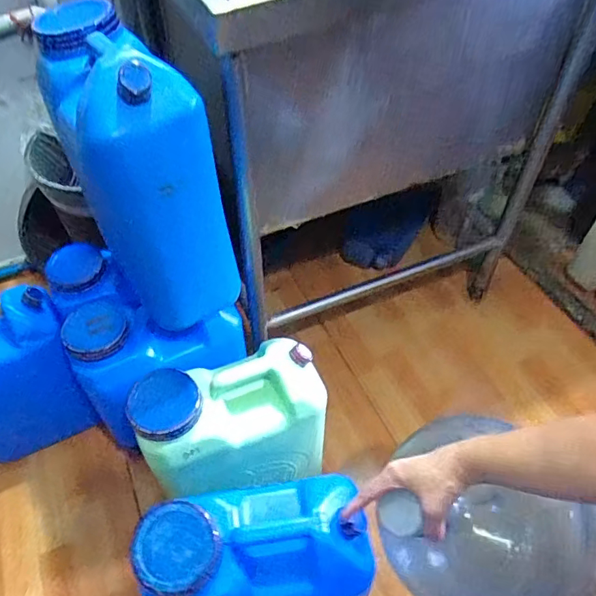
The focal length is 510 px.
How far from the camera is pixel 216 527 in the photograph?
66.1 cm

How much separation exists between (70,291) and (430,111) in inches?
30.92

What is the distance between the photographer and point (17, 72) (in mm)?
1235

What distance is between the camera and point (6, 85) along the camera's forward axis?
1.26m

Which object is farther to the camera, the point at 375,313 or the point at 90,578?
the point at 375,313

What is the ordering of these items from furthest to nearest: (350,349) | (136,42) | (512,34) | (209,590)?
(350,349), (512,34), (136,42), (209,590)

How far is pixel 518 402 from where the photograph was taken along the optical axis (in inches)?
54.11

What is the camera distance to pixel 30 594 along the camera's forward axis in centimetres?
97.7

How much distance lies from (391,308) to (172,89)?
38.14 inches

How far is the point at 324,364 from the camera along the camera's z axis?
1.37 metres

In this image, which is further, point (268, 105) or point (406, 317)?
point (406, 317)

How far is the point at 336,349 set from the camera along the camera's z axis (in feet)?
4.55

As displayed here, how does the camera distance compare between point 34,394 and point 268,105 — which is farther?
point 34,394

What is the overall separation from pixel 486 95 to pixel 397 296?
586 millimetres

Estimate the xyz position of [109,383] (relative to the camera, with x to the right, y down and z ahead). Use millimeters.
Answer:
(-353, 161, 909)

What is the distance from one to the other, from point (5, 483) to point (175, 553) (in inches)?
29.52

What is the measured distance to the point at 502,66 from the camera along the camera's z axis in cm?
102.1

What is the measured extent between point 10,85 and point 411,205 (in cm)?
109.3

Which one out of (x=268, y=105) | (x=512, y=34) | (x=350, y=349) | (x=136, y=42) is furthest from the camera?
(x=350, y=349)

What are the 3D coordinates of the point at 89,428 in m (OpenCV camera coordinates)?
(-0.512, 0.321, 1.178)

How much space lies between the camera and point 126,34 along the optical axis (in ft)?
2.39

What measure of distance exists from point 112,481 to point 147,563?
1.846 ft

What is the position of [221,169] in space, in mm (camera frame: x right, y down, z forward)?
(-127, -207, 836)
